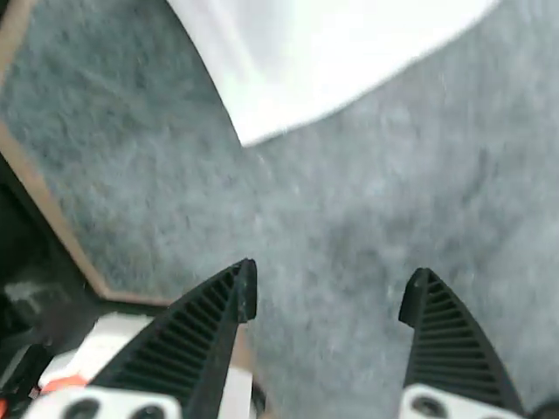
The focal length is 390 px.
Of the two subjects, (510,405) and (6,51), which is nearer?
(510,405)

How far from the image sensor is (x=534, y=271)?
189 mm

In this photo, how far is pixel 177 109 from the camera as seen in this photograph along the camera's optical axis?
0.16 m

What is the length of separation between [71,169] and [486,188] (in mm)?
181

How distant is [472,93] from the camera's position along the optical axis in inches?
6.23

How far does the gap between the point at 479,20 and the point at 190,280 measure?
16.5 centimetres

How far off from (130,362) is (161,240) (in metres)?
0.10

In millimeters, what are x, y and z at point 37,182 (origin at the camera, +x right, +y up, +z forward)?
(-109, 12, 172)

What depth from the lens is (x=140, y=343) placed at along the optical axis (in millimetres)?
91

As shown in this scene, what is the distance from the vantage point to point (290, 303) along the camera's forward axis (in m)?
0.20

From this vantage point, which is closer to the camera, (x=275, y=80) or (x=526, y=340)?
(x=275, y=80)

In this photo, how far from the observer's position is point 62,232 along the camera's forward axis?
0.18 metres

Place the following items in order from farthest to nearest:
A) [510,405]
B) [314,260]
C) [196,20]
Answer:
1. [314,260]
2. [196,20]
3. [510,405]

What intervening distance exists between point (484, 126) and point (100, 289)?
190 mm

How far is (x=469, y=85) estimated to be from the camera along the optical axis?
15.7cm

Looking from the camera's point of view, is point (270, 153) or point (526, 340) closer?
point (270, 153)

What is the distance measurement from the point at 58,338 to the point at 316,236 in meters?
0.14

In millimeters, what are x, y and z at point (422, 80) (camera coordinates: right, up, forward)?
(53, 51, 156)

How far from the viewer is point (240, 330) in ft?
0.67

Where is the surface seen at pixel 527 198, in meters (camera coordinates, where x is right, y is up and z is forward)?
(0.106, 0.005, 0.175)

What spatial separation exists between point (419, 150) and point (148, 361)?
13.1cm

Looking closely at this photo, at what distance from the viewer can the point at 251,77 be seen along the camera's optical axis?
15.5cm

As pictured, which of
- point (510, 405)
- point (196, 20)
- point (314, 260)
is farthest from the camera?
point (314, 260)
